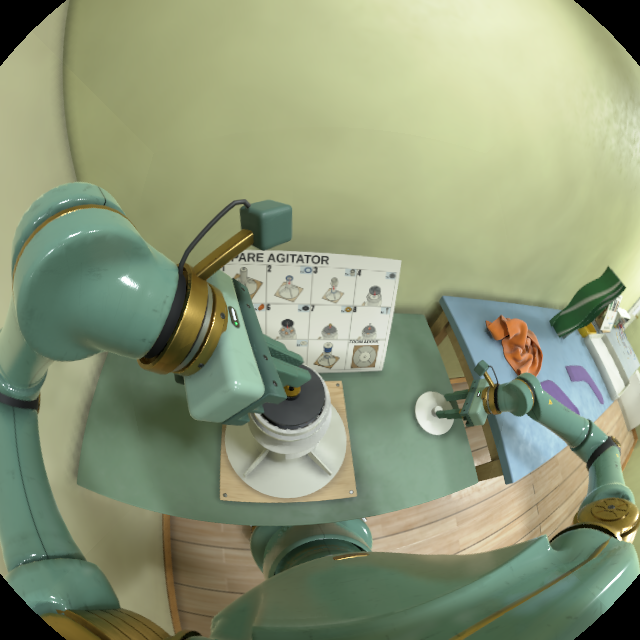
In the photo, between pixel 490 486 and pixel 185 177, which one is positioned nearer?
pixel 185 177

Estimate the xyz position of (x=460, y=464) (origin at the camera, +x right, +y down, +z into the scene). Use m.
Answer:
(0.370, 0.381, 0.497)

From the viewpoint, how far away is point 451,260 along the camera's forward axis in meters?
0.674

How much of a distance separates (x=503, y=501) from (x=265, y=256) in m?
1.845

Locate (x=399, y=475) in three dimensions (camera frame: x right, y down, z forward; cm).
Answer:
(18.6, 36.4, 47.6)

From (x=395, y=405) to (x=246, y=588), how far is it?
1.118 meters

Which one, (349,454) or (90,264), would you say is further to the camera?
(349,454)

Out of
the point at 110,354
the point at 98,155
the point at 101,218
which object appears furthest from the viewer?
the point at 110,354

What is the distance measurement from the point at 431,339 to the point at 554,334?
70.3 cm

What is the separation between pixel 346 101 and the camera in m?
0.340

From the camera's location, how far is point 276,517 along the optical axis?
1.271 ft

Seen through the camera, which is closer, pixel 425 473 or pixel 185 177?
pixel 185 177

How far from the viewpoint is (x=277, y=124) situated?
1.212ft

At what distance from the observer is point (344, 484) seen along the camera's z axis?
17.50 inches

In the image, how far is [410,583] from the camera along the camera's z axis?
0.127m

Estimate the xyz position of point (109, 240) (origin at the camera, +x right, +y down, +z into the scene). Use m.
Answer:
(-0.082, -0.031, 0.067)

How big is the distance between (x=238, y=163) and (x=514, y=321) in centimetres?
88.2

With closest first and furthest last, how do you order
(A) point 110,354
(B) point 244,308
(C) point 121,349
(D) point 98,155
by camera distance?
1. (C) point 121,349
2. (B) point 244,308
3. (D) point 98,155
4. (A) point 110,354

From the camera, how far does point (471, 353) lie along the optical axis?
2.026 ft

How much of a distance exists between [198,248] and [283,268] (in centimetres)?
25.7

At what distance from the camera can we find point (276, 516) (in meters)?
0.389

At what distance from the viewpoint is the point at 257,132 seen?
37.7 centimetres

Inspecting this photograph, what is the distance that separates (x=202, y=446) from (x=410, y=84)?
88.4 centimetres
